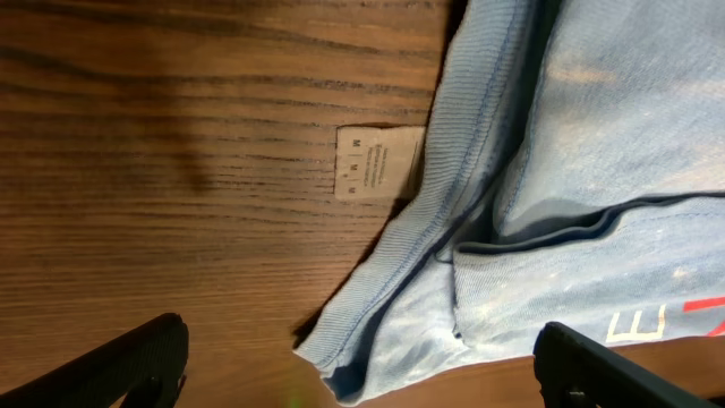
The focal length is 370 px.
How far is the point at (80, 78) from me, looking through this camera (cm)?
The depth of the point at (80, 78) is 8.0cm.

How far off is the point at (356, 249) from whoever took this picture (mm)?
The range from the camera to the point at (356, 249) is 134mm.

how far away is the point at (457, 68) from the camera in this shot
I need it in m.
The point at (457, 68) sits 0.089m from the camera.

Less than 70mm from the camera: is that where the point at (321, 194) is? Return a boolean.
False

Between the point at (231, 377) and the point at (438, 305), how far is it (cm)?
Going straight from the point at (438, 305) to the point at (231, 377) covers 11.8cm.

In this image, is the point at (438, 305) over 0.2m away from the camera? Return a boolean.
False

